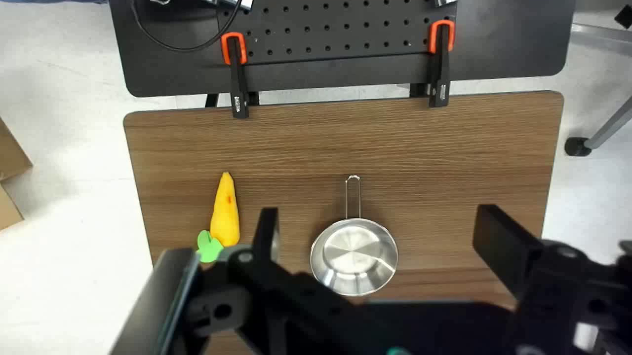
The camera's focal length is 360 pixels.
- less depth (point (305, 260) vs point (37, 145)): point (305, 260)
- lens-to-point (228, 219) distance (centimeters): 51.5
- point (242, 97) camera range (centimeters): 45.6
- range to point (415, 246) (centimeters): 59.2
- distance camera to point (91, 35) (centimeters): 112.2
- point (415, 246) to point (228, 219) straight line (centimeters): 30.1
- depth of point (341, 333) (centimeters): 7.5
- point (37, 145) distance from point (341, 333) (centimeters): 154.0
